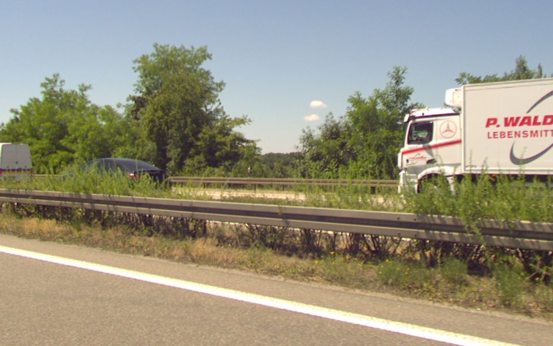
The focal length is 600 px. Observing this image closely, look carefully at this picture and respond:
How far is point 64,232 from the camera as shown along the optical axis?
11537mm

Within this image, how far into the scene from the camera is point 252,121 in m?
42.9

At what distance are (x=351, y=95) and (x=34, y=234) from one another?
2582 centimetres

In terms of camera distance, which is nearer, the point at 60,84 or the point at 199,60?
the point at 199,60

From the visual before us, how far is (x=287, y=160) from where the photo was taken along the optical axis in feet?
119

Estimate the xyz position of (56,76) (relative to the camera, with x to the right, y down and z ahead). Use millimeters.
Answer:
(-20659, -8774, 54949)

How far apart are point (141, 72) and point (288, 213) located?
4893cm

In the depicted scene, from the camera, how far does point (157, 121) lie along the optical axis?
4327cm

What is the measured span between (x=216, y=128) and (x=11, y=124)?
24.6m

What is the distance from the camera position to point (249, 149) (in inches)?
1596

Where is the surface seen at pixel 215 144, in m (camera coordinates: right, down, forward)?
(-4.21, -1.91, 41.06)

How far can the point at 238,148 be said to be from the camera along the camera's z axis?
142 feet

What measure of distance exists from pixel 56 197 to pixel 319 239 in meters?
6.34

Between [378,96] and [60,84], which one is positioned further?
[60,84]

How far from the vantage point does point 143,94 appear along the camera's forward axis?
5269 cm

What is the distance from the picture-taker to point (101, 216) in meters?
12.1

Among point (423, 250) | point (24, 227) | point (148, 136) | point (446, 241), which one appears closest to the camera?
point (446, 241)

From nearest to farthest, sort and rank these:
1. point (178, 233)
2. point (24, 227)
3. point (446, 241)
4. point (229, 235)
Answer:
point (446, 241) < point (229, 235) < point (178, 233) < point (24, 227)

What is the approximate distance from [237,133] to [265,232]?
33.6 meters

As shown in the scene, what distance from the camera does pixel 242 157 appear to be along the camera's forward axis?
43381mm

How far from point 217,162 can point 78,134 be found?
41.0 feet

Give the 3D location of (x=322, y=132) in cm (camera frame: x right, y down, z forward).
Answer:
(275, -236, 3620)

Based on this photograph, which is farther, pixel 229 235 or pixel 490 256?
pixel 229 235
